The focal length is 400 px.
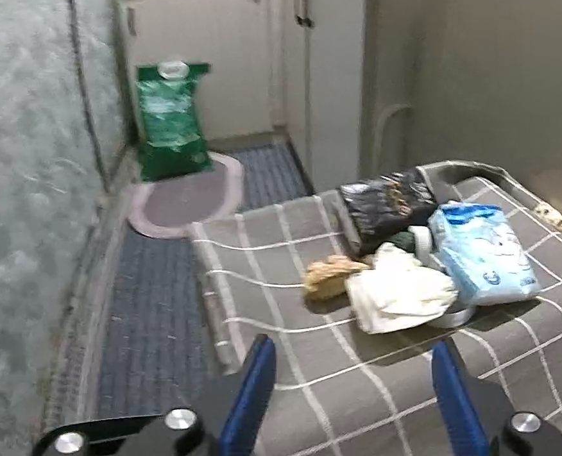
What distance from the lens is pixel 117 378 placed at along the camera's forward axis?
2.376 feet

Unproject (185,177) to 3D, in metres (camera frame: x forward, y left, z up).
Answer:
(1.413, 0.352, 0.182)

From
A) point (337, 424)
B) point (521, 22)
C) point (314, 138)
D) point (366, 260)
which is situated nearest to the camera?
point (337, 424)

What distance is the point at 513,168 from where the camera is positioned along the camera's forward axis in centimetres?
35.7

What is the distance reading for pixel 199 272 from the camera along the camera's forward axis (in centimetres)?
25.8

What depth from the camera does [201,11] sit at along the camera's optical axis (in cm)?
124.0

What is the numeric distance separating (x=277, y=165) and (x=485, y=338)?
4.231ft

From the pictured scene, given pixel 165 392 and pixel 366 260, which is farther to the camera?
pixel 165 392

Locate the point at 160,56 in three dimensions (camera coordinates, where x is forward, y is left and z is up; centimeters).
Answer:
(130.3, 45.9, 62.1)

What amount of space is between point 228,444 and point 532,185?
375 millimetres

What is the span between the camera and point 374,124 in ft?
2.106

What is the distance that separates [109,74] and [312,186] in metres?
0.850

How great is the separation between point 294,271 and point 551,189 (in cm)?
25.1

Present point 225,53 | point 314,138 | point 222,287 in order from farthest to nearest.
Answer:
1. point 225,53
2. point 314,138
3. point 222,287

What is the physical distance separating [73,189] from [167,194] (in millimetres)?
487

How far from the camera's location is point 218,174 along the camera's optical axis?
4.650ft

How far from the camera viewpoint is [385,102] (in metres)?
0.616

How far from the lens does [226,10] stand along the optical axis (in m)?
1.251

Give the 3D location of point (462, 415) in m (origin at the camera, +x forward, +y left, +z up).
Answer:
(0.079, -0.042, -0.045)

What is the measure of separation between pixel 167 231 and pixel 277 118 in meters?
0.675

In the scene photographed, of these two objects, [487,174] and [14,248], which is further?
[14,248]

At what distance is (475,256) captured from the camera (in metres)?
0.216
